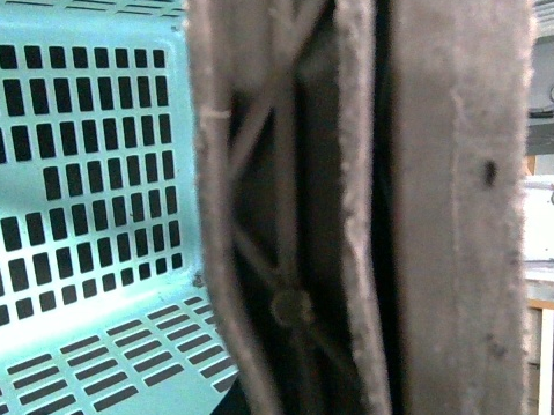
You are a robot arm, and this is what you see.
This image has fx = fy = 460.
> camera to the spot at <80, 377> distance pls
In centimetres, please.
28.3
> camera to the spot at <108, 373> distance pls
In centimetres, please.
28.5
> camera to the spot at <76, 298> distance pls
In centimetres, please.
31.7
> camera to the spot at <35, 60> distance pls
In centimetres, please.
27.1
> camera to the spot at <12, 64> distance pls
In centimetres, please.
26.4
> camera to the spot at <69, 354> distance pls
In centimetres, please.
30.3
